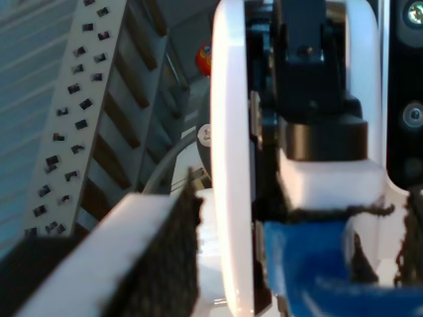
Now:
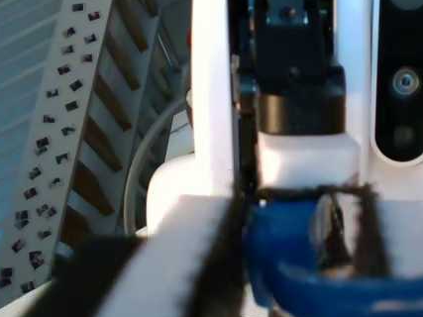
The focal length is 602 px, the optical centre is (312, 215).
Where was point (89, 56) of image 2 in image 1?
[99, 76]
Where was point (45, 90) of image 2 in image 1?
[55, 109]
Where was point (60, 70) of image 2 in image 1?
[70, 89]
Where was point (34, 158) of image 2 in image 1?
[43, 176]
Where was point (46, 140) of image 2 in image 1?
[55, 158]
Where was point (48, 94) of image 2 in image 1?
[58, 112]
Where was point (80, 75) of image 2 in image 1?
[90, 94]
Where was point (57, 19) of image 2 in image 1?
[68, 38]
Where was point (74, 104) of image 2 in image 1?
[84, 122]
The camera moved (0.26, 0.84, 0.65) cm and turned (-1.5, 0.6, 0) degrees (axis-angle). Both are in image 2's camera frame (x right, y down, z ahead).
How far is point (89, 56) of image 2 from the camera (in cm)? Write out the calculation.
Same point in image 1: (99, 76)
Lens distortion: small
Without the rotation = (99, 76) rotated by (1.5, -0.6, 0) degrees = (90, 59)
Disparity in y = 59 − 56 = 3 px, too small to triangulate
Depth ≈ 341.7 cm
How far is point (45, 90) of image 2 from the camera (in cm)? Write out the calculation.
Same point in image 1: (55, 109)
Lens distortion: small
Without the rotation = (55, 109) rotated by (1.5, -0.6, 0) degrees = (46, 92)
Disparity in y = 92 − 90 = 2 px, too small to triangulate
Depth ≈ 333.6 cm
